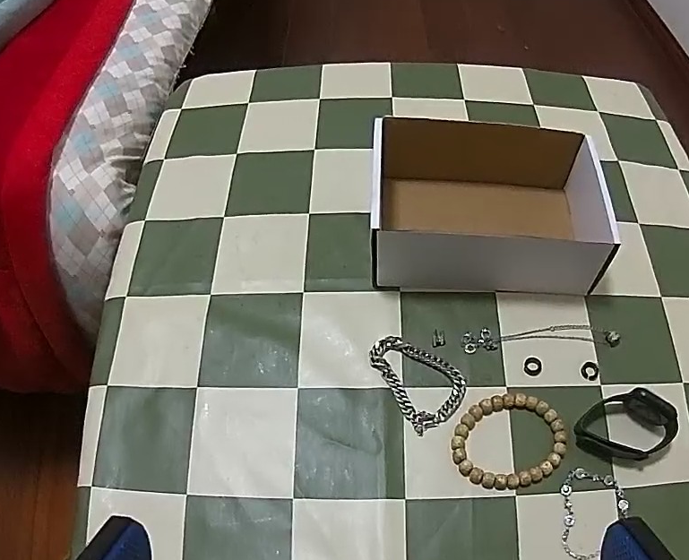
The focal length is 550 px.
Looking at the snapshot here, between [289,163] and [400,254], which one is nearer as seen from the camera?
[400,254]

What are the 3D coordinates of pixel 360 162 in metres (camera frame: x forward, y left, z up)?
(0.499, -0.014, 0.108)

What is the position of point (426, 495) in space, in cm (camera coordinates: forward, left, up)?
(33.6, -5.3, -13.9)

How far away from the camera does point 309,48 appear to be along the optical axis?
134.5cm

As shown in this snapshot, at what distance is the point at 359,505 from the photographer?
0.33 m

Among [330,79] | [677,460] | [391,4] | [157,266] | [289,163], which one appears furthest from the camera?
[391,4]

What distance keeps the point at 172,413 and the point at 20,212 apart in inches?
10.56

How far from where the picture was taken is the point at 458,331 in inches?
15.77

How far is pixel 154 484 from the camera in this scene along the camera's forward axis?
346mm

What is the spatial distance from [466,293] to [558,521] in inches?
7.24

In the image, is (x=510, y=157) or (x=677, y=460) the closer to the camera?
(x=677, y=460)

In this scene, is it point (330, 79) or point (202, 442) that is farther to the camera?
point (330, 79)

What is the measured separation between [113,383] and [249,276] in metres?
0.14

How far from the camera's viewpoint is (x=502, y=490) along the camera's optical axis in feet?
1.10

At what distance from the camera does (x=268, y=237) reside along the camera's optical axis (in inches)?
17.93

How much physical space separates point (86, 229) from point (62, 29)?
34.2 cm

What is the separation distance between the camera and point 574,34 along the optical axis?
1.39m

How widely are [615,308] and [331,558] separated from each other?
290 mm

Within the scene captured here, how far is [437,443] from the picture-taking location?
0.35 metres

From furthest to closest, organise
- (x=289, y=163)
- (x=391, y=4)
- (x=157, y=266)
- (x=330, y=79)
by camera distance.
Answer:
(x=391, y=4)
(x=330, y=79)
(x=289, y=163)
(x=157, y=266)

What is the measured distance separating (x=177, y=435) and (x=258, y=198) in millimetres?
218

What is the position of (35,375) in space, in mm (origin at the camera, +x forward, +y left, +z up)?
(608, 392, -107)

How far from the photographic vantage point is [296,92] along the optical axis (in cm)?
56.1
